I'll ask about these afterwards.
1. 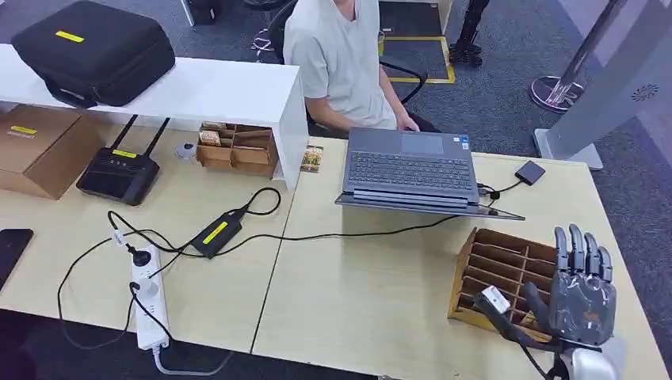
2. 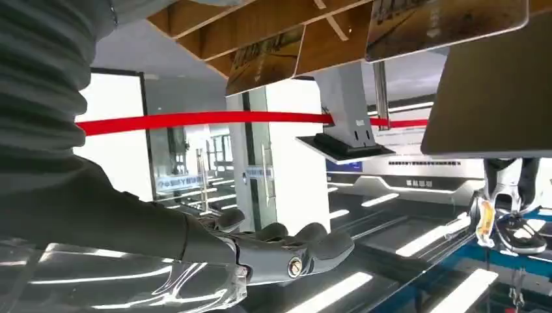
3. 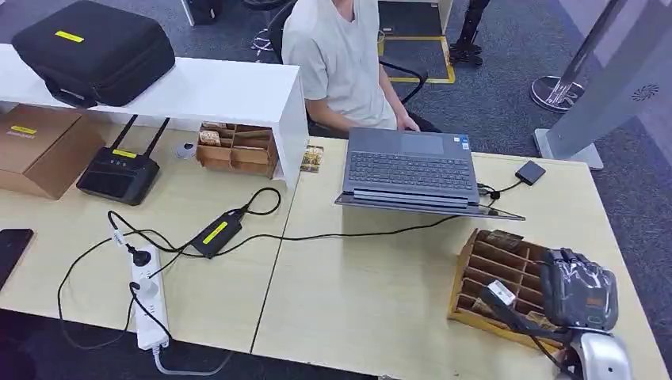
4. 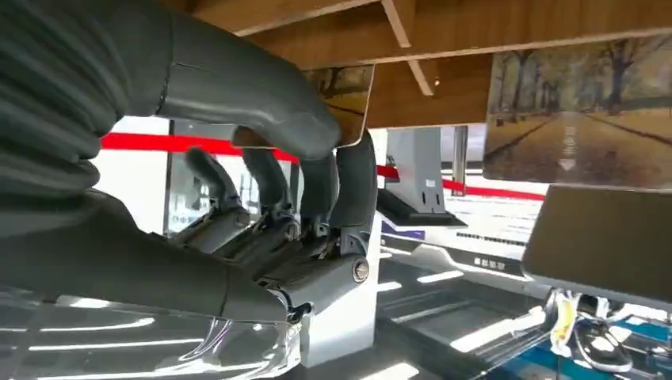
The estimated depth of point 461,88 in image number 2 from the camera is 0.15 m.
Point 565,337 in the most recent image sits 1.75 m from the camera.
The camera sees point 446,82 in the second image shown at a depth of 0.16 m.
